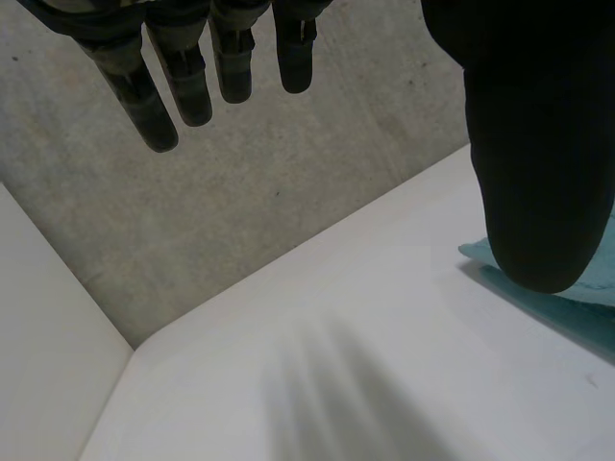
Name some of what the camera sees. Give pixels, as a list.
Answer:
- towel (586, 289)

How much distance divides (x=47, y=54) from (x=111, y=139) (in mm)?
146

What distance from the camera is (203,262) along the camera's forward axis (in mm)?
661

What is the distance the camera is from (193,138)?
61.9 cm

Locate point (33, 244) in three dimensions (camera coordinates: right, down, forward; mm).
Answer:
(-411, 16, 558)

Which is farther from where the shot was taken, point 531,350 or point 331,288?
point 331,288

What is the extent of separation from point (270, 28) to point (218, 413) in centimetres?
56.6

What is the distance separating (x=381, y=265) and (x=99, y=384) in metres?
0.420

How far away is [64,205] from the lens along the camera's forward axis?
0.601 m

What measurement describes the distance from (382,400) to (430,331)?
7.5cm

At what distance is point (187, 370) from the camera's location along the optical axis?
0.466m

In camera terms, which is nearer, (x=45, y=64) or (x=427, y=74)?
(x=45, y=64)

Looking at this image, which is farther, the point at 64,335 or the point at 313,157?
the point at 313,157

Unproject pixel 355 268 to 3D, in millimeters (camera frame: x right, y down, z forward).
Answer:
(61, 45, 494)

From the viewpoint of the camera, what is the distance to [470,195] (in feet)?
1.686

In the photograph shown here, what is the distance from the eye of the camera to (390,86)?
2.187 ft

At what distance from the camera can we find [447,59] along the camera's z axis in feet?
2.228

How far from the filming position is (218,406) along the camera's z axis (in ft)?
1.191
